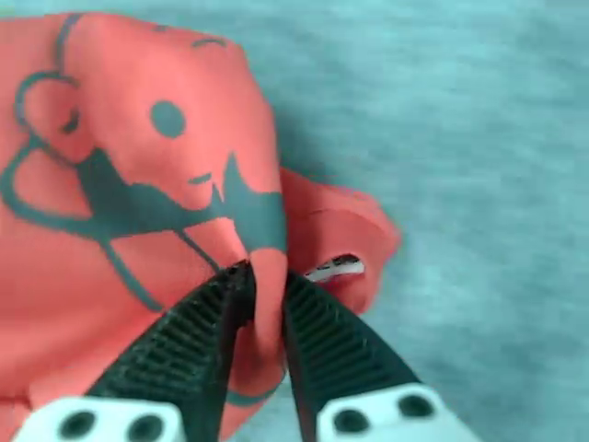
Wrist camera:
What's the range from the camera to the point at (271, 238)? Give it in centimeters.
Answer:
Around 12.0 cm.
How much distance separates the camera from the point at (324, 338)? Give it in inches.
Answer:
Maybe 3.9 in.
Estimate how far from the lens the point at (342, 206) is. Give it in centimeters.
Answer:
Its depth is about 13.8 cm.
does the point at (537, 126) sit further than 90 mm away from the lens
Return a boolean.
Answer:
True
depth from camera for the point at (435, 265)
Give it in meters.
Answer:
Approximately 0.164 m.
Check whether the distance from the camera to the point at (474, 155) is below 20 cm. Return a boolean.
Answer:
True
